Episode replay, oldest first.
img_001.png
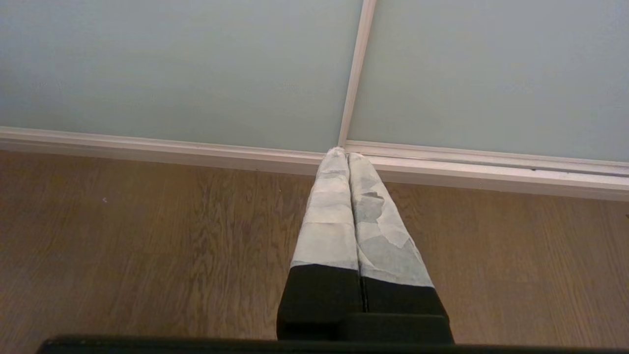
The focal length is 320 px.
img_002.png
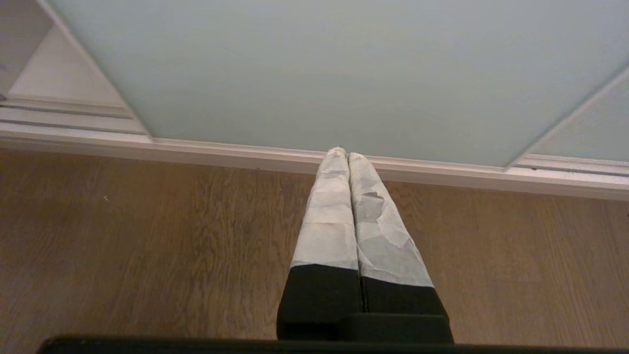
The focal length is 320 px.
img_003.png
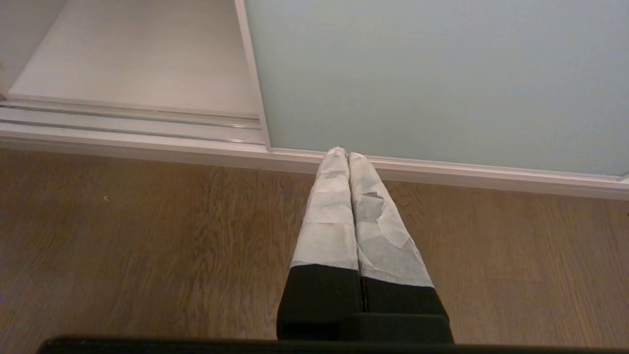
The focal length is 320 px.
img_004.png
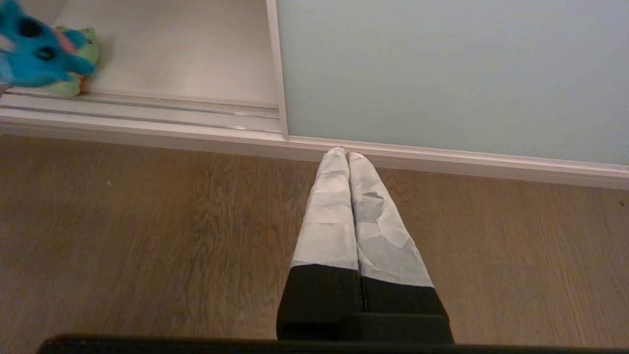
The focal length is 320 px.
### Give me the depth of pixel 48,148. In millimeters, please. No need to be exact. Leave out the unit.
774

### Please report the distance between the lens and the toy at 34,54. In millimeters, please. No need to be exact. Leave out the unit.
465

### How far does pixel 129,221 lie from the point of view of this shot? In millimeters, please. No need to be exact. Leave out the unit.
705

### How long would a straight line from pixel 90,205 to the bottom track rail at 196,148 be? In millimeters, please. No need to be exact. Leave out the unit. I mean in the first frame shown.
277

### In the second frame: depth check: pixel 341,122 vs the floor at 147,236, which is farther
floor at 147,236

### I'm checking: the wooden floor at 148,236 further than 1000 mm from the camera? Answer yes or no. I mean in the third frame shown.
no

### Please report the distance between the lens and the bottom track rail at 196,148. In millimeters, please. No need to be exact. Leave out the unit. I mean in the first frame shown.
719

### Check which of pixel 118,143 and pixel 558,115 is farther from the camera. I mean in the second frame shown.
pixel 118,143

